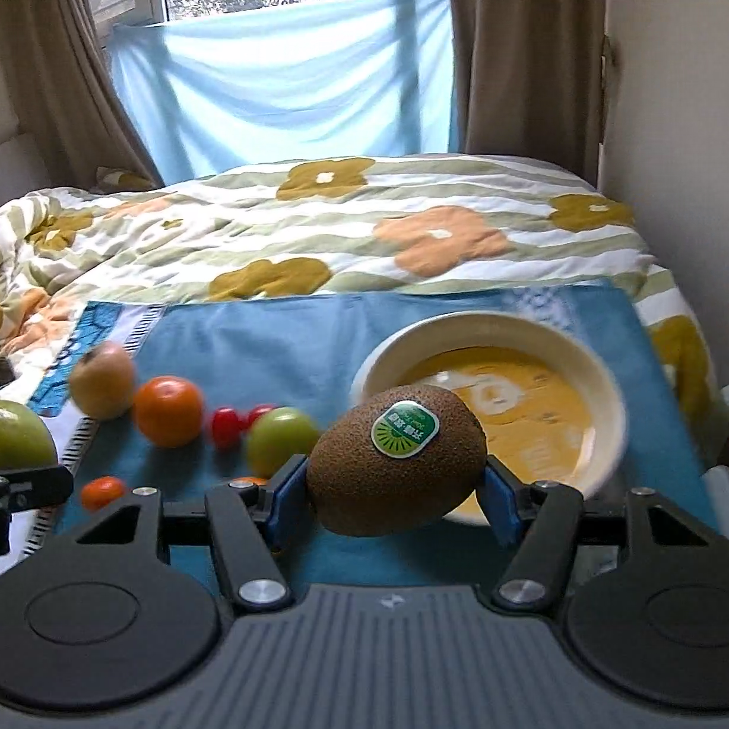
distance from camera to the brown kiwi in centimetres? -> 12.0
Which one is less deep in the scene, the large orange at (168, 404) or the blue blanket at (297, 351)? -> large orange
how wide is the brown kiwi, more than 3 centimetres? -> Yes
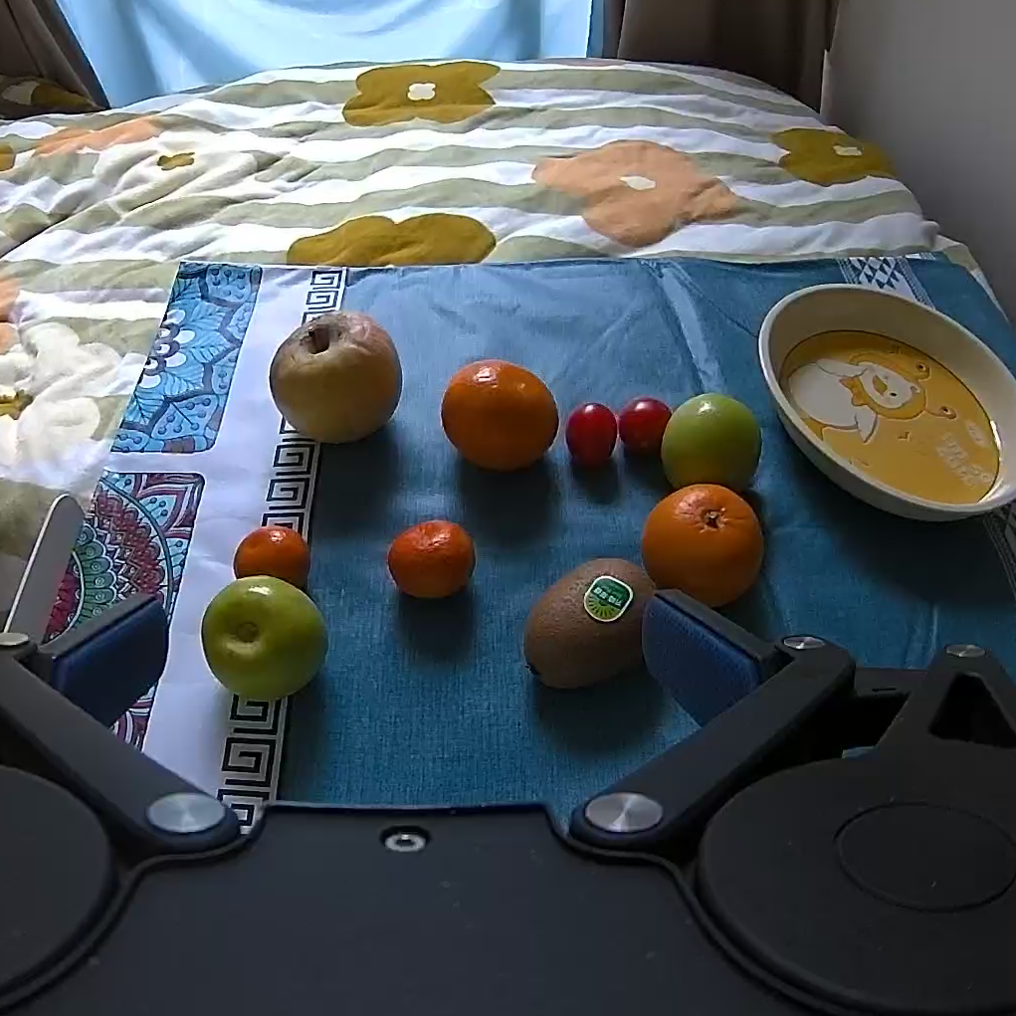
distance from camera to the green apple at (266, 642) in centimetres? -> 29.0
how wide is the green apple at (266, 642), more than 11 centimetres? -> No
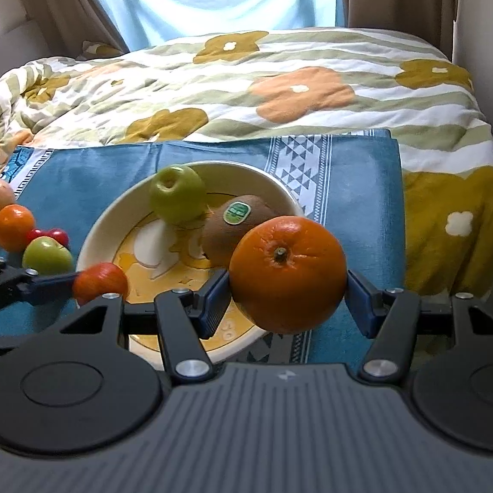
distance from camera to the green apple at (177, 188) in centimetres? -> 26.6
how wide is the large orange at (286, 269), more than 10 centimetres? -> No
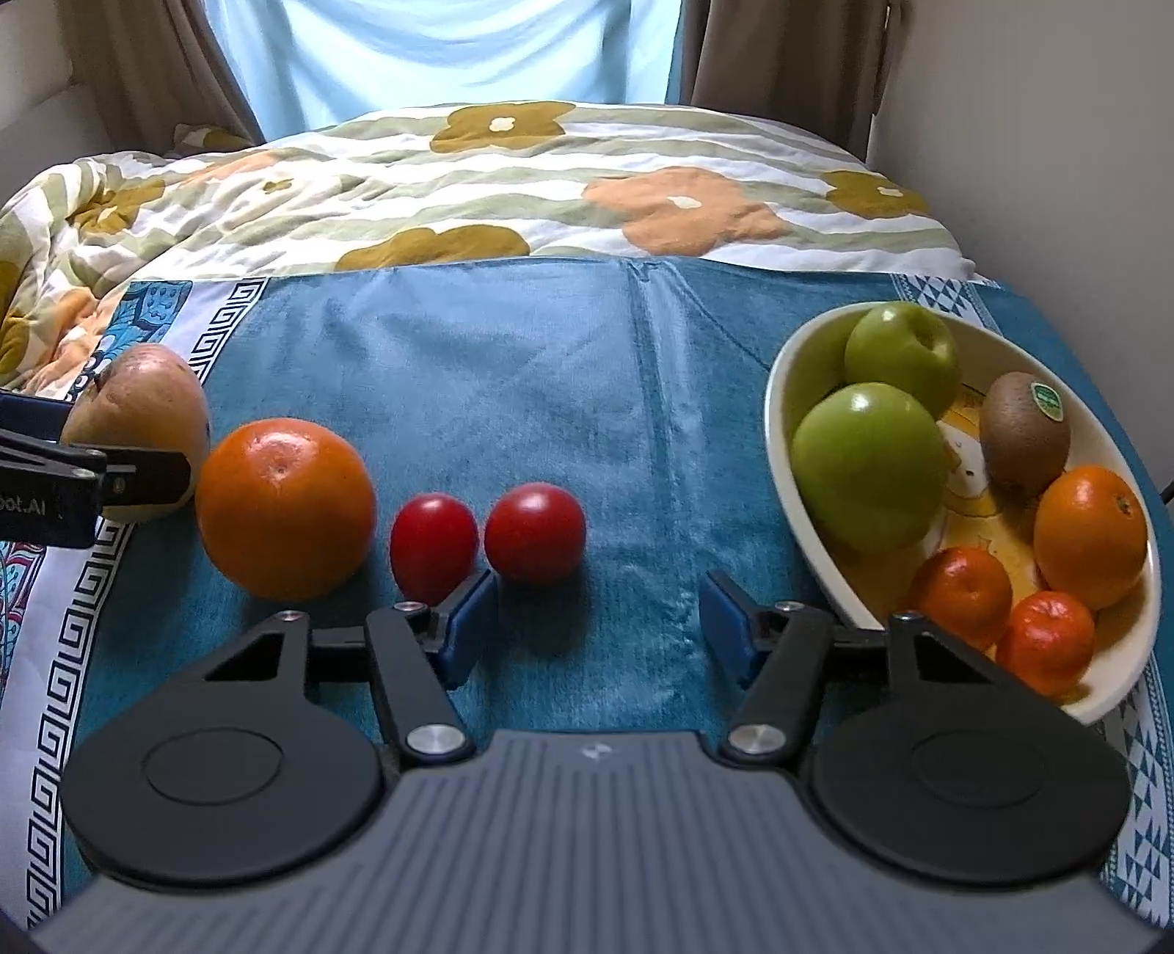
distance from camera to the flowered quilt at (446, 183) in centimetres? -> 79.3
how wide is the red tomato at (536, 531), more than 5.5 centimetres? -> No
